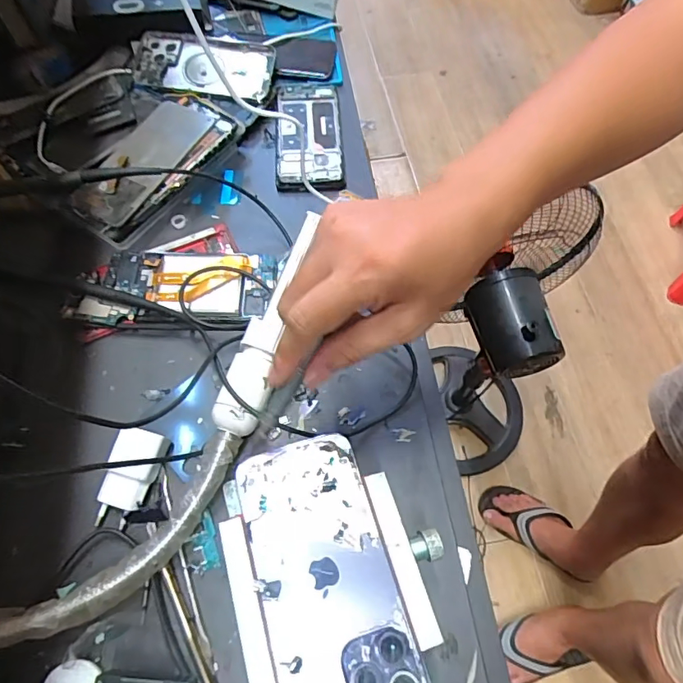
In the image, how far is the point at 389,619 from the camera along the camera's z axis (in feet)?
0.920

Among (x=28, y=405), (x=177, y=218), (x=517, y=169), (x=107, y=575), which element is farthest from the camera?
(x=177, y=218)

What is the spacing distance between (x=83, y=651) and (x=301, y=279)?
0.938 feet

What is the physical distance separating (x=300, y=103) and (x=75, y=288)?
32.4cm

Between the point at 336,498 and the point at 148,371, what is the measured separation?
212 mm

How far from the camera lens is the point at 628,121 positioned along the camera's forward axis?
322 mm

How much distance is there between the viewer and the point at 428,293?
0.880 feet

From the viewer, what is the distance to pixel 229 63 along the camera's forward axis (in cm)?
57.0

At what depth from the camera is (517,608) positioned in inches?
39.79

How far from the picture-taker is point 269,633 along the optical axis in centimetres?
27.4

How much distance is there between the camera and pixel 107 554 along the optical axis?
13.72 inches

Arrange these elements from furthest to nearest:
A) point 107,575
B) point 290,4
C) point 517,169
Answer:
point 290,4
point 107,575
point 517,169

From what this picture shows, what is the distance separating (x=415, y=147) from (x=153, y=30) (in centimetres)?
117.4

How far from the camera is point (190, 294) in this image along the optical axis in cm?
43.9

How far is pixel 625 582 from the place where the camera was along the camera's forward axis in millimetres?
1018

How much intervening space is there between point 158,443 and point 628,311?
1.380 meters

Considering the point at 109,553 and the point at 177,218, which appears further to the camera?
the point at 177,218

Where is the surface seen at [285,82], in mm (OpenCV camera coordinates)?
(-66, -306, 580)

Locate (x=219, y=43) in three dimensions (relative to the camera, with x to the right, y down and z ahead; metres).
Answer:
(-0.144, -0.353, 0.581)

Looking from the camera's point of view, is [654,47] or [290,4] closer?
[654,47]

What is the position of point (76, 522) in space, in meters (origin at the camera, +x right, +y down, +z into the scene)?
(-0.194, 0.132, 0.360)

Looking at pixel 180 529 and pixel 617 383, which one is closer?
pixel 180 529

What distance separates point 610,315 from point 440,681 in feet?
4.156
